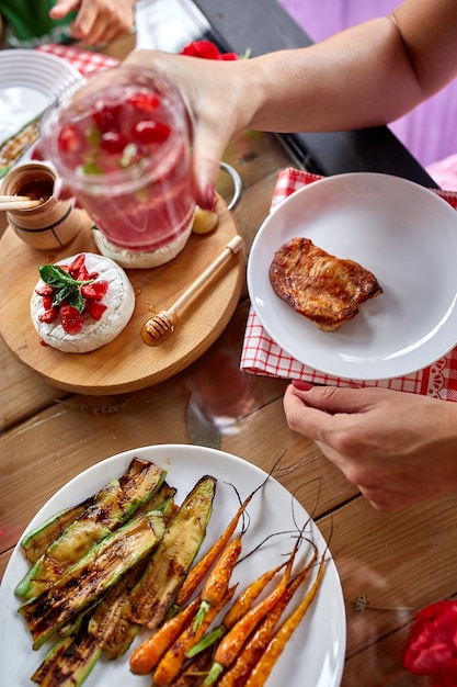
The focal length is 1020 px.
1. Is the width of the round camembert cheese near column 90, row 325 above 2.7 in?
yes
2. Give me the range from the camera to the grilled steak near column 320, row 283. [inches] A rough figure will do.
By my estimate, the grilled steak near column 320, row 283 is 40 in from the camera.
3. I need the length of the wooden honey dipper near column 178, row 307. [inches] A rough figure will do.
The maximum extent of the wooden honey dipper near column 178, row 307 is roughly 6 in.
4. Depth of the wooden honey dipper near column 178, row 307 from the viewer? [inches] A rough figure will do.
In camera coordinates, the wooden honey dipper near column 178, row 307 has a depth of 41 in.
